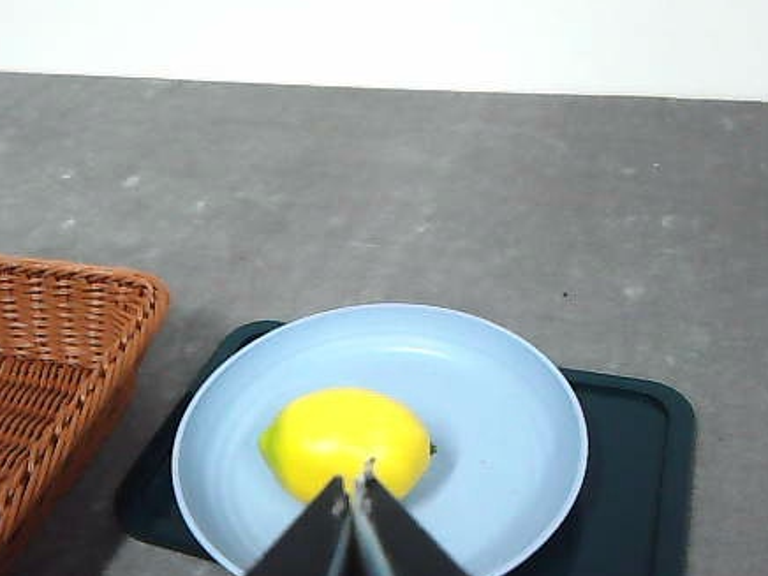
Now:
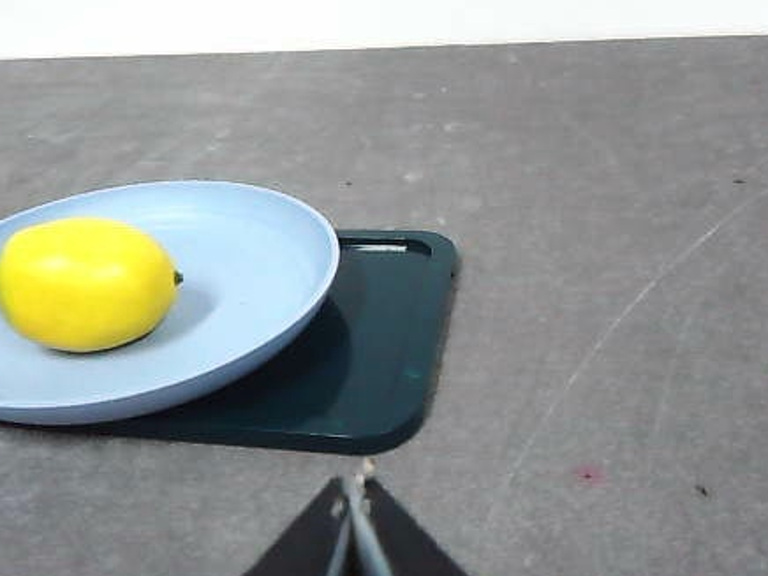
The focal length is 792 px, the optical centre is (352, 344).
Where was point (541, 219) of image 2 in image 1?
out of view
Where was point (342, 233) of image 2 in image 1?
[571, 375]
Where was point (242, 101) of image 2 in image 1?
[442, 163]
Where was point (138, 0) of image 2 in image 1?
[335, 35]
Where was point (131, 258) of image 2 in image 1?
[397, 441]
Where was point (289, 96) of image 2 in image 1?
[490, 159]
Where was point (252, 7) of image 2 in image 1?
[451, 48]
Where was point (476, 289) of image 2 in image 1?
[716, 464]
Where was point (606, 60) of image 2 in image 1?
out of view
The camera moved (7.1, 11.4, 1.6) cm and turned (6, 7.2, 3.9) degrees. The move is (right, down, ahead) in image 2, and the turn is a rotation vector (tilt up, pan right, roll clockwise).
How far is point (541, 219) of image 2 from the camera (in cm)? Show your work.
Same point in image 1: out of view, so can't triangulate
Depth by eye: about 43.1 cm
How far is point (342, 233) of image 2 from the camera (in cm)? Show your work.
Same point in image 1: (571, 375)
Lens distortion: small
With the camera's turn undone = (571, 375) rotated by (-6, -7.2, -3.9) degrees = (473, 445)
Disparity in y = 445 - 233 = 212 px
Pixels from centre = 445 - 344 = 101 px
Depth = (focal length * move down - pixels from centre * move ahead) / disparity = (792 * 11.4 - 101 * 1.6) / 212 = (9028.8 - 161.6) / 212 = 8867.2 / 212 = 41.8 cm
